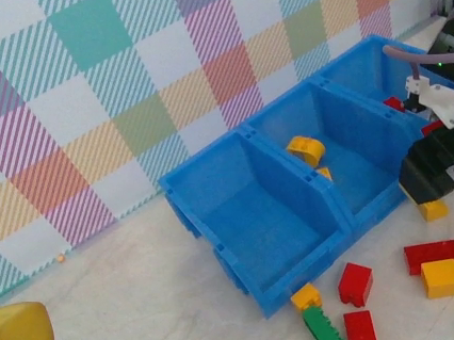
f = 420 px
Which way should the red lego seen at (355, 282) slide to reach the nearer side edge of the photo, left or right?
Right.
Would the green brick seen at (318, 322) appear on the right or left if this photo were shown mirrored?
Left.
